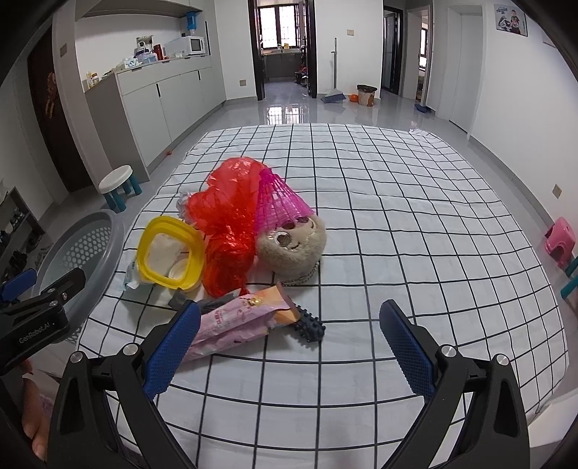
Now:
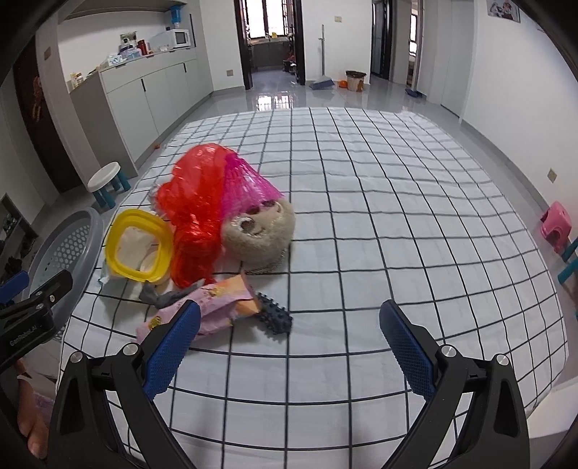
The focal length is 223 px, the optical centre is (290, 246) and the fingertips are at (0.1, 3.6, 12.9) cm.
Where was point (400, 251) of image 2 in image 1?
[419, 268]
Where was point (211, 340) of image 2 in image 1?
[246, 347]
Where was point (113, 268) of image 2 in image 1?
[143, 274]
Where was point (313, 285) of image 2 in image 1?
[342, 297]
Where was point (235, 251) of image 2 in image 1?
[271, 263]
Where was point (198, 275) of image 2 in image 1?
[233, 284]
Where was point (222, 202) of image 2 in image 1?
[257, 215]
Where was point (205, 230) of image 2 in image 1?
[241, 242]
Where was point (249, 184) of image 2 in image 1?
[284, 200]
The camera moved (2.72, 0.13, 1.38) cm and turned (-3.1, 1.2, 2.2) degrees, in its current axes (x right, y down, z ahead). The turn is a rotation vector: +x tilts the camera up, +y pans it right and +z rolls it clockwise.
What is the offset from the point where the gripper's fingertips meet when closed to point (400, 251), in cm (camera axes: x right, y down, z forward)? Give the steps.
Match in image 1: (419, 268)
Lens distortion: too large to triangulate
Estimated depth ≈ 21.7 cm
Right of the camera ≈ 11.8 cm
Down from the camera ≈ 0.6 cm
From the fingertips = (right, down, depth) - fingertips = (11.8, 0.6, 21.7) - (0.1, 3.6, 12.9) = (11.7, -3.0, 8.8) cm
Would the fingertips close on that exact spot? no
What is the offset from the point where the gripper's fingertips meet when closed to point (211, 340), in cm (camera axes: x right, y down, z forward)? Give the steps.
Match in image 1: (246, 347)
Lens distortion: too large to triangulate
Estimated depth ≈ 17.1 cm
Right of the camera ≈ -6.8 cm
Down from the camera ≈ 8.1 cm
From the fingertips = (right, down, depth) - fingertips = (-6.8, 8.1, 17.1) - (0.1, 3.6, 12.9) = (-6.9, 4.5, 4.2) cm
Would the fingertips close on that exact spot? no
